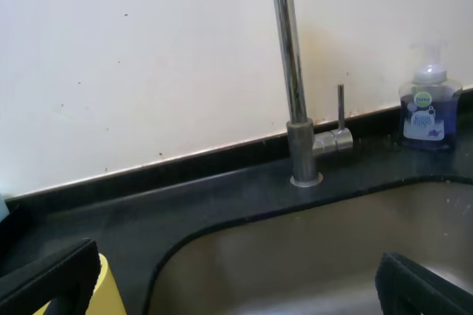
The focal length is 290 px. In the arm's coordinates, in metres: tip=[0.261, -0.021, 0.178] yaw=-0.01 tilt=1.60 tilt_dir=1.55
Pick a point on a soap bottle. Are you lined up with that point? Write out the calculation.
Soap bottle: at (429, 110)
Where the gripper would land if lowered vertically: below the picture
Error right in the picture ≈ 0.241 m
Error up in the picture ≈ 0.313 m
Picture right, in the arm's axes = (cos(yaw), sin(yaw)) = (cos(-0.01), sin(-0.01)) = (1.000, -0.010)
Picture up, in the arm's axes = (-sin(yaw), cos(yaw)) = (0.010, 1.000)
Move = error right × picture right + error up × picture up = 0.241 × (1.000, -0.010) + 0.313 × (0.010, 1.000) = (0.244, 0.311) m
Goal = tip + move = (0.261, -0.021) + (0.244, 0.311) = (0.505, 0.290) m
Length of the move = √(0.244² + 0.311²) = 0.395 m
Lined up (within 0.02 m)? 0.395 ≥ 0.02, so no
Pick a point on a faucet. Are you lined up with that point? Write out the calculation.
Faucet: at (296, 87)
Where the gripper would land if lowered vertically: below the picture
Error right in the picture ≈ 0.063 m
Error up in the picture ≈ 0.282 m
Picture right, in the arm's axes = (cos(yaw), sin(yaw)) = (cos(-0.01), sin(-0.01)) = (1.000, -0.010)
Picture up, in the arm's axes = (-sin(yaw), cos(yaw)) = (0.010, 1.000)
Move = error right × picture right + error up × picture up = 0.063 × (1.000, -0.010) + 0.282 × (0.010, 1.000) = (0.066, 0.281) m
Goal = tip + move = (0.261, -0.021) + (0.066, 0.281) = (0.327, 0.260) m
Length of the move = √(0.066² + 0.281²) = 0.289 m
Lined up (within 0.02 m)? 0.289 ≥ 0.02, so no
